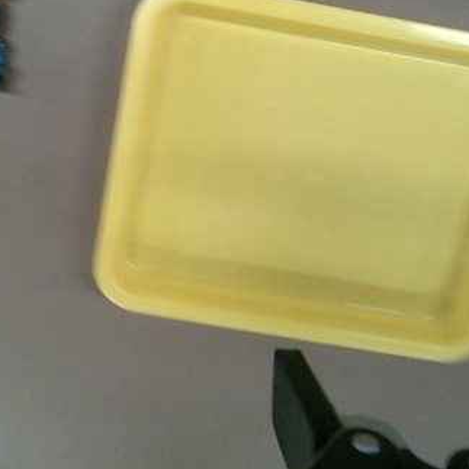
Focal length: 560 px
Prompt: The yellow tray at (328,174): how far in front of the fingers, along the direction the hand points? Tell me briefly.
Response: Around 300 mm to go.

Prompt: What is the lateral distance, with direction, from the gripper tips to the yellow tray? Tell me briefly.
Response: It comes to 158 mm right.

Prompt: What's the vertical misalignment between the gripper heading and the yellow tray, seen in the wrist cam? Tell me briefly.
Response: Go 12 mm up.

